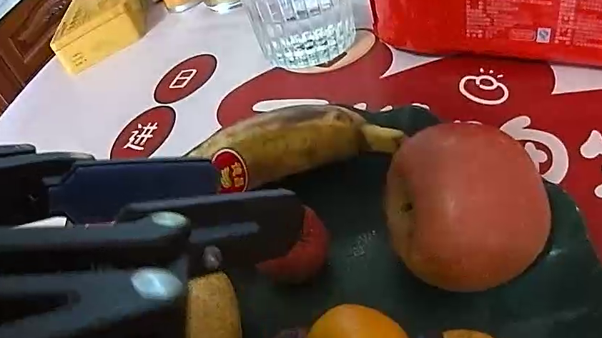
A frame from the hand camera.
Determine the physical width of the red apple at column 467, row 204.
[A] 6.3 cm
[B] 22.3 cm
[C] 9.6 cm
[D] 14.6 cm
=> [A]
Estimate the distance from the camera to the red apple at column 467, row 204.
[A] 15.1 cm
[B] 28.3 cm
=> [A]
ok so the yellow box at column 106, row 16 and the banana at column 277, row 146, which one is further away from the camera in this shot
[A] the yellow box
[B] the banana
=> [A]
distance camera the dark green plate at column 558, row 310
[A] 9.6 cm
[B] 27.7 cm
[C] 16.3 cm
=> [C]
